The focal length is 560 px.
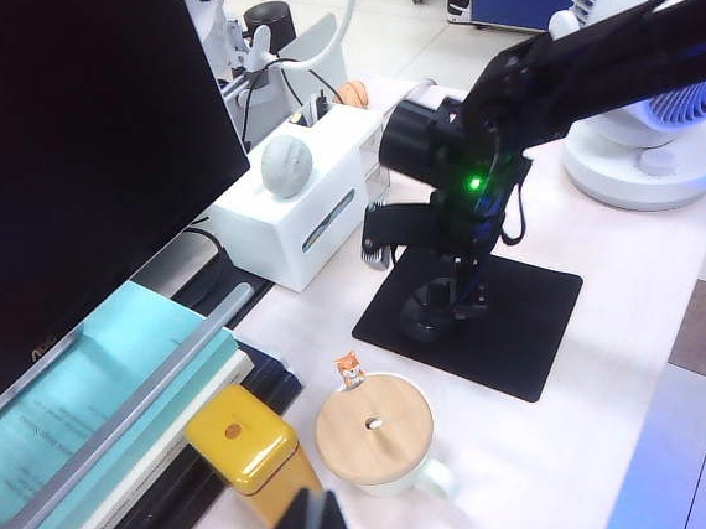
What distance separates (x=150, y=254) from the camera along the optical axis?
532 millimetres

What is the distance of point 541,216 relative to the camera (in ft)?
2.412

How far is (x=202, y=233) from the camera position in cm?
75.3

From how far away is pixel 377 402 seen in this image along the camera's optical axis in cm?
49.9

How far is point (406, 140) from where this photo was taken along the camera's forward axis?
0.455 metres

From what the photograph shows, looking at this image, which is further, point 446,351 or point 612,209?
point 612,209

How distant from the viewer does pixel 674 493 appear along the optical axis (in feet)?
3.518

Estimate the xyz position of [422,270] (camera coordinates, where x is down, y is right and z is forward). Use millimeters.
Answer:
(8, 89, 707)

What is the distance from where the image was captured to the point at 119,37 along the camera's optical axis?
1.455 feet

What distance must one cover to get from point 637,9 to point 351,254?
18.45 inches

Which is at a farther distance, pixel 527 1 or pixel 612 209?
pixel 527 1

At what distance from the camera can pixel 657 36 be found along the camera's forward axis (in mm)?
322

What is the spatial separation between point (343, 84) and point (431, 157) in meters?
0.403

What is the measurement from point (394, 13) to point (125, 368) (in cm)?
290.1

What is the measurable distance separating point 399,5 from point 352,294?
2.797 meters

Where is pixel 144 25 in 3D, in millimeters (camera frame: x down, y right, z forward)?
(-190, -165, 457)

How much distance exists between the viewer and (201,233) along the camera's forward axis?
0.832 metres

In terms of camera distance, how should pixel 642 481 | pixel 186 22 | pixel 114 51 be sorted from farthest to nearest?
1. pixel 642 481
2. pixel 186 22
3. pixel 114 51

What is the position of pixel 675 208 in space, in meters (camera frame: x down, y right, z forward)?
(-0.070, 0.406, 0.700)

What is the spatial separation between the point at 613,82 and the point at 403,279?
39.2cm

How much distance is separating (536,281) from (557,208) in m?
0.135

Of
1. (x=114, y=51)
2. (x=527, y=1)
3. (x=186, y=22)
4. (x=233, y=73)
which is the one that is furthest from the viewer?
(x=527, y=1)

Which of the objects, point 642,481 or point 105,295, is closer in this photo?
point 105,295
